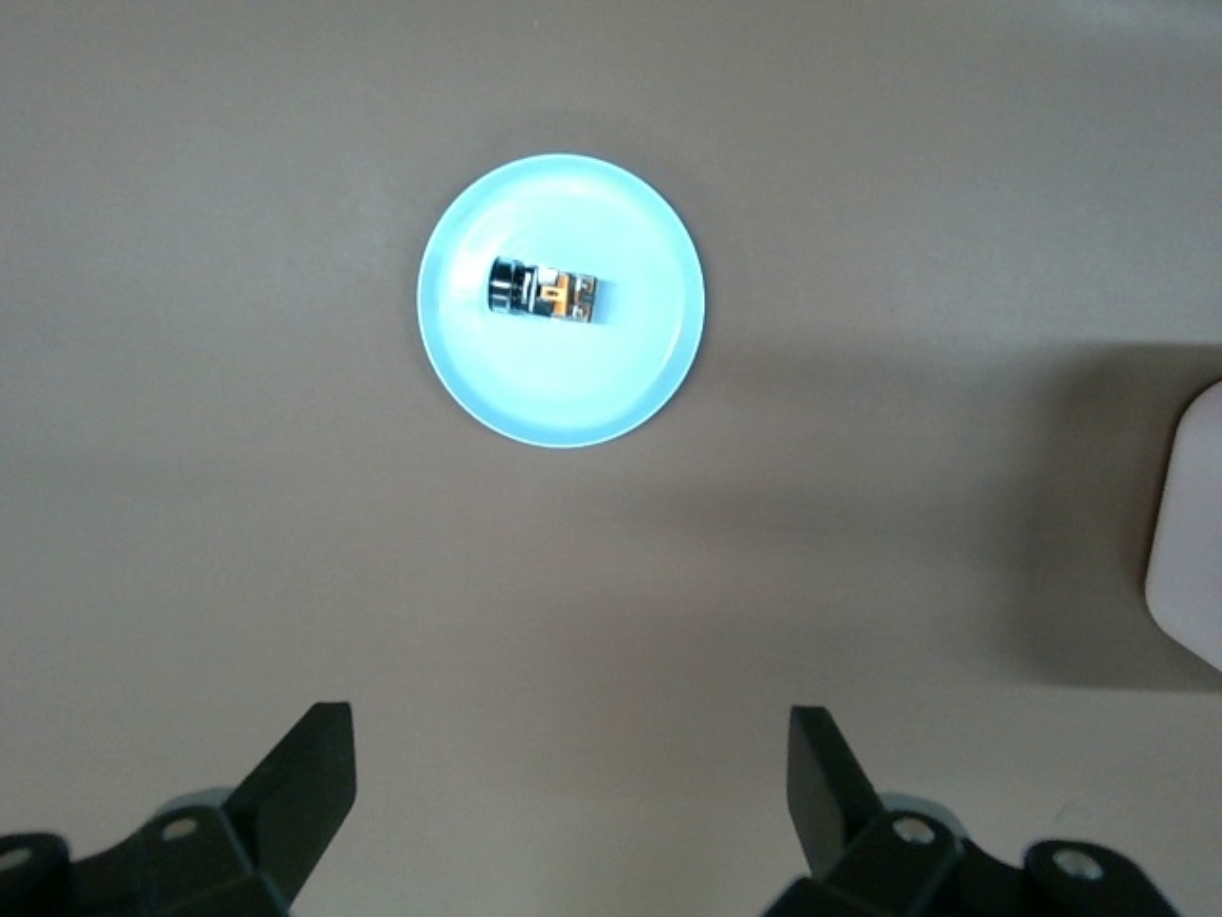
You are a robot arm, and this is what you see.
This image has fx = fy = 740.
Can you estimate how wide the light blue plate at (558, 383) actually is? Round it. Around 7 inches across.
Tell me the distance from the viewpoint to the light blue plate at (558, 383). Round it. About 20 inches.
